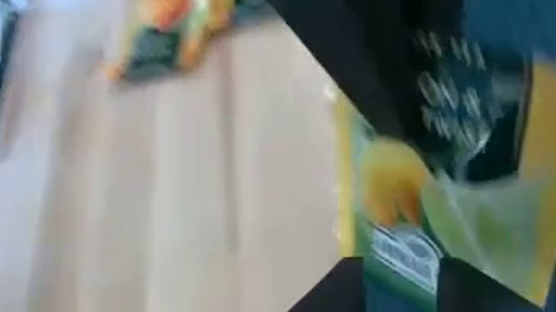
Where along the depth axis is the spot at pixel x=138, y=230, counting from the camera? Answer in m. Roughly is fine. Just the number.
0.23
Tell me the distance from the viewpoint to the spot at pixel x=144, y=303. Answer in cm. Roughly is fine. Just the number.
21
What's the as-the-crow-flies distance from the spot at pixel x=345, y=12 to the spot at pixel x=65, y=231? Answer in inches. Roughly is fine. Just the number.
8
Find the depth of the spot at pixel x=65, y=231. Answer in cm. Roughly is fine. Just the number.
26
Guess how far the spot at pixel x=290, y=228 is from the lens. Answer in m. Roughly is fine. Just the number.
0.18
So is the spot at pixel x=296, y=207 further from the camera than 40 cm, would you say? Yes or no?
no
